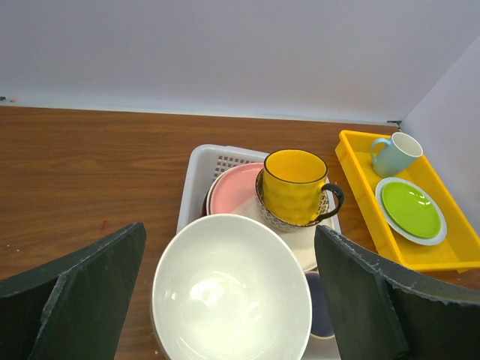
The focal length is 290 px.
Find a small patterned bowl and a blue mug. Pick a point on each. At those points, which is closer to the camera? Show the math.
Small patterned bowl: pixel (272, 219), depth ≈ 40.5 cm
Blue mug: pixel (400, 150), depth ≈ 68.8 cm
Depths: 40.5 < 68.8
Closer: small patterned bowl
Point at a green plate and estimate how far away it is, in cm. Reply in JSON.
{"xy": [410, 209], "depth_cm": 68.5}
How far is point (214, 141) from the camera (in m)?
0.692
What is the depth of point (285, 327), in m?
0.343
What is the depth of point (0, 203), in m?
0.475
